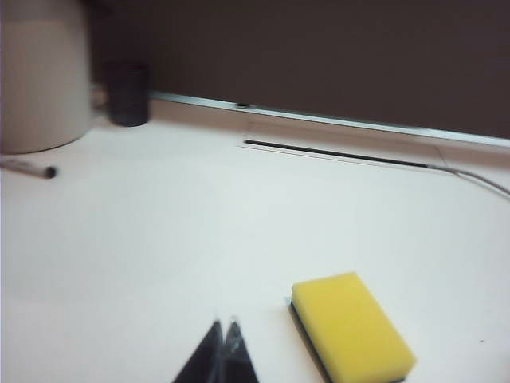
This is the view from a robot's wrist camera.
1. How long do you think the dark cup located at [126, 77] is?
Approximately 12.2 centimetres.
2. Please tell me the depth of the sponge located at [360, 349] as seen from the camera.
The depth is 31.1 centimetres.
